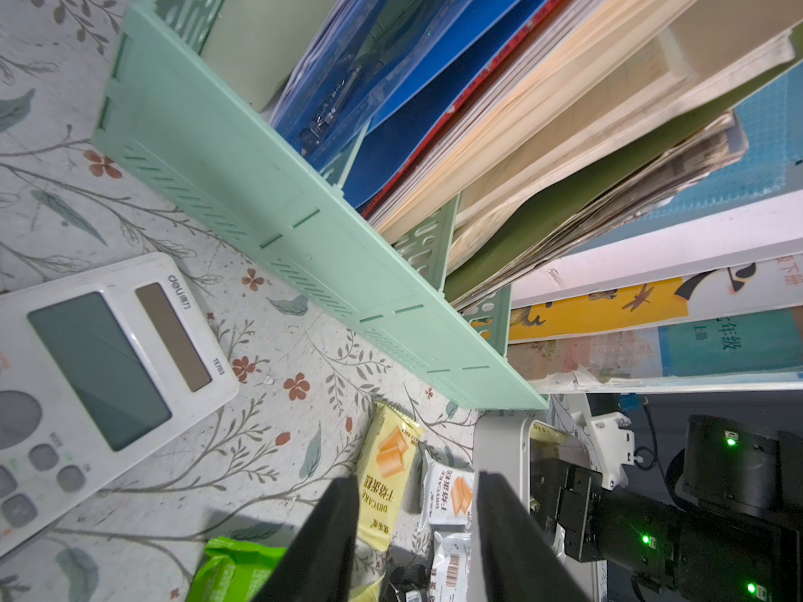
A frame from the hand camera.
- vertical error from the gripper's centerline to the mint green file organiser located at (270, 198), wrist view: Up 5.6 cm.
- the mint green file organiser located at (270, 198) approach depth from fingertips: 10.1 cm.
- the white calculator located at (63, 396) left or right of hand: Left.
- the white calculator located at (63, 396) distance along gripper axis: 3.8 cm.
